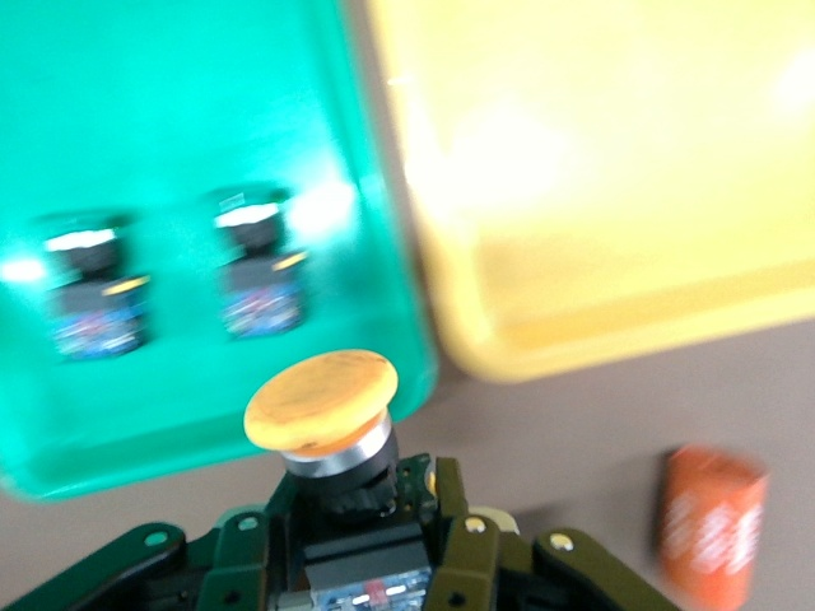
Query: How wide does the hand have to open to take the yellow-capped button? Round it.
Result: 4 centimetres.
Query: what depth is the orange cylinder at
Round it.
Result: 27 centimetres.
